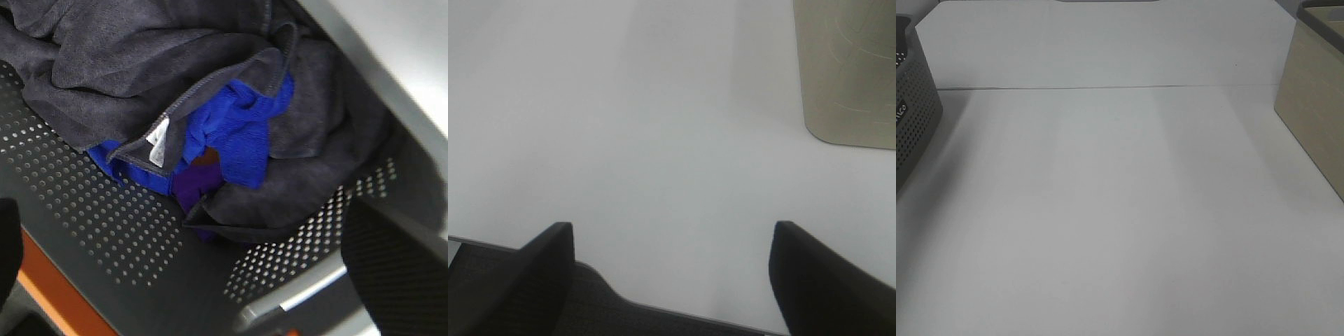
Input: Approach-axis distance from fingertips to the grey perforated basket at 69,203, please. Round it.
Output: 21 centimetres
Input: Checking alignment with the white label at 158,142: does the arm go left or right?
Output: left
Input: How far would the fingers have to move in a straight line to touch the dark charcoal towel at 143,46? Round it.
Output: 22 centimetres
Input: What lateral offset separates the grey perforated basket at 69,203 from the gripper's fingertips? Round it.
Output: left: 10 centimetres
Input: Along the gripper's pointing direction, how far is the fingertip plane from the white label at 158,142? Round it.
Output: 18 centimetres
